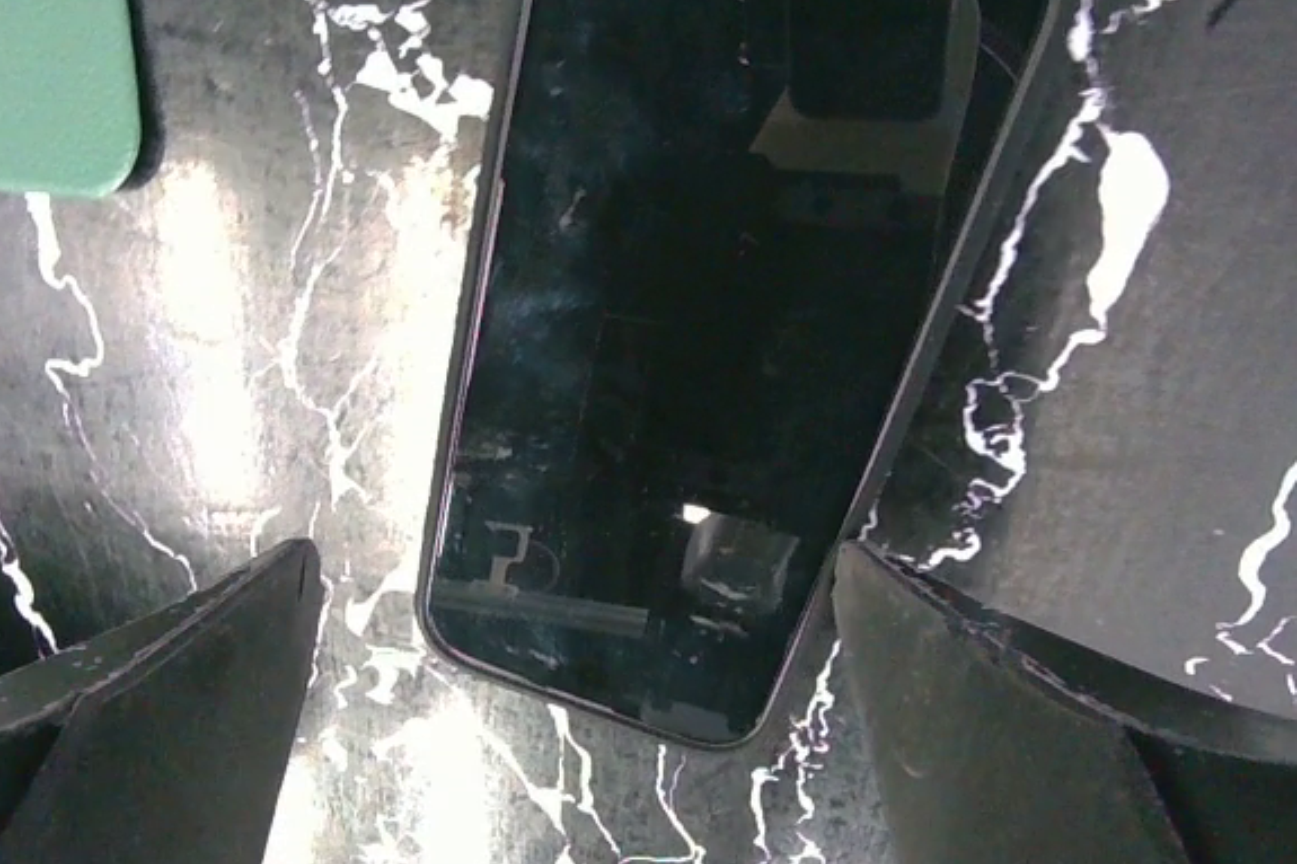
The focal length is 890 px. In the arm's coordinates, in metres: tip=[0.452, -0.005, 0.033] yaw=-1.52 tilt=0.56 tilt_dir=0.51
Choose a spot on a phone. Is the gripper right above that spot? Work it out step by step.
Phone: at (763, 80)
Spot straight below the gripper: (603, 503)
Gap right in the image ≈ 0.025 m
Gap up in the image ≈ 0.075 m
Image right, in the arm's axes = (cos(yaw), sin(yaw)) = (cos(-1.52), sin(-1.52)) = (0.051, -0.999)
Image up, in the arm's axes = (-sin(yaw), cos(yaw)) = (0.999, 0.051)
Move = gap right × image right + gap up × image up = 0.025 × (0.051, -0.999) + 0.075 × (0.999, 0.051) = (0.076, -0.021) m
Target = tip + move = (0.452, -0.005) + (0.076, -0.021) = (0.528, -0.026) m
Distance to move = √(0.076² + (-0.021)²) = 0.079 m
Lined up (within 0.02 m)? 0.079 ≥ 0.02, so no
